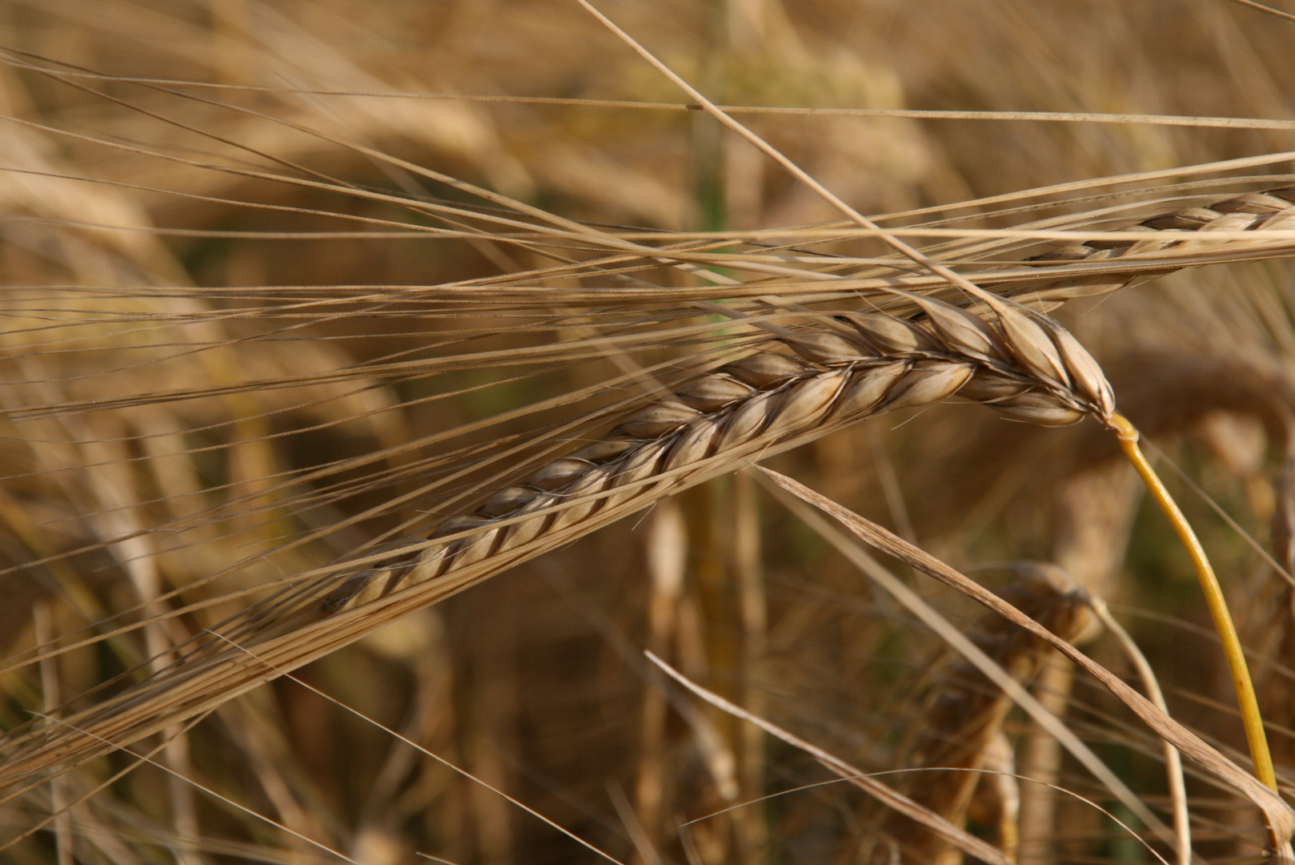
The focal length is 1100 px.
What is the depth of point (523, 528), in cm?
10.0
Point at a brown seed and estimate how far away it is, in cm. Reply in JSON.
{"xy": [891, 333], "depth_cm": 10.1}
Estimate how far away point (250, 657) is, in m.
0.10
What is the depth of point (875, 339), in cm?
10.2
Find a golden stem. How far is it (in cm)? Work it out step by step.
Position in the image: (1211, 599)
Opposite edges: (1120, 415), (1276, 789)
Span in the image = √((1276 - 1120)² + (789 - 415)²) = 405 px
True span ≈ 3.8 cm
Depth = focal length × true span / span in the image = 1100 × 3.8 / 405 = 10.3 cm
